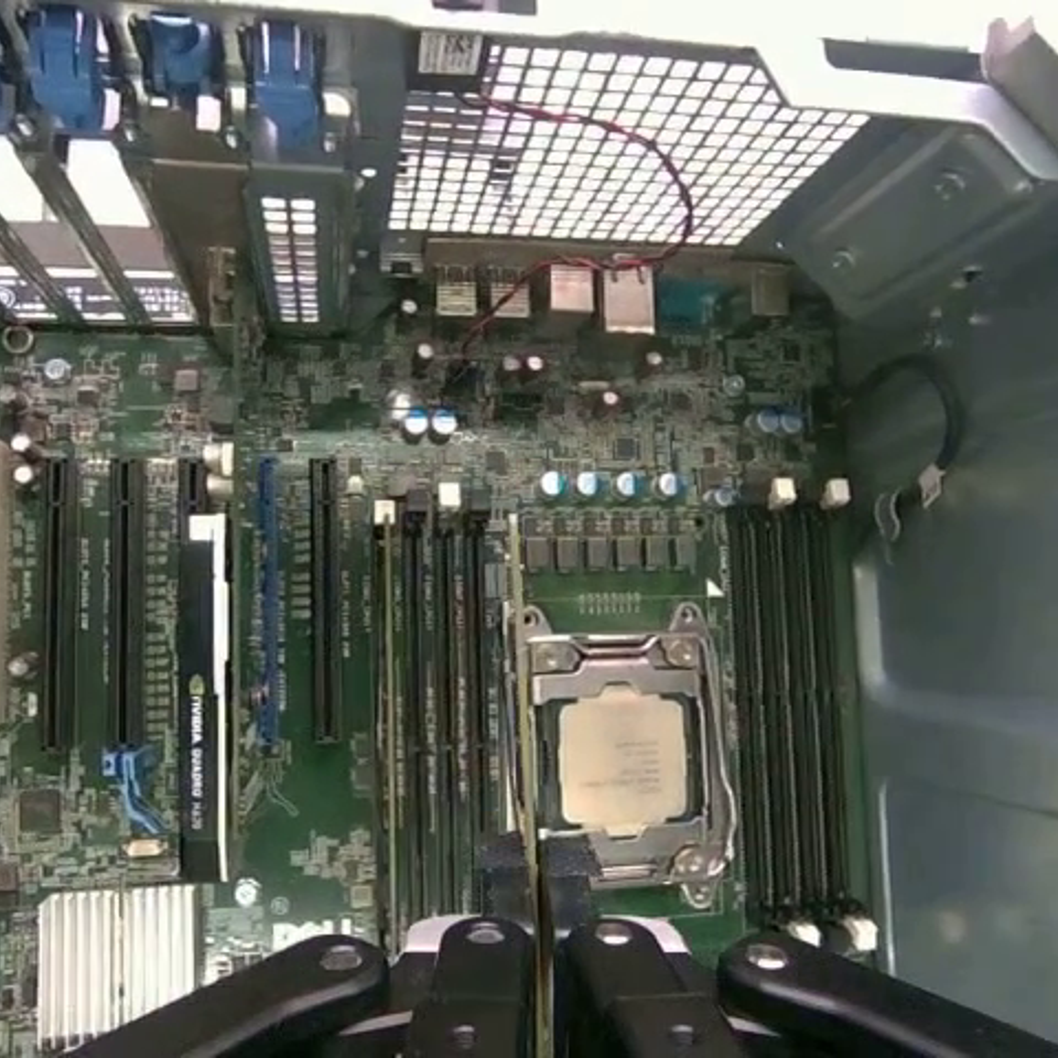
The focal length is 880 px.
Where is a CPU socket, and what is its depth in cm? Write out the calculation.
Position in the image: (629, 726)
Edge pixels: (623, 635), (641, 884)
Size in pixels = sqrt((641 - 623)^2 + (884 - 635)^2) = 250 px
Real size: about 8.2 cm
Depth = focal length * real size / size in pixels = 880 * 8.2 / 250 = 28.9 cm
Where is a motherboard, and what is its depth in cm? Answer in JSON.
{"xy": [340, 638], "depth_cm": 28.3}
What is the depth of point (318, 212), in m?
0.20
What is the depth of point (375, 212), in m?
0.24
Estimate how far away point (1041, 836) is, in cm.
23.3
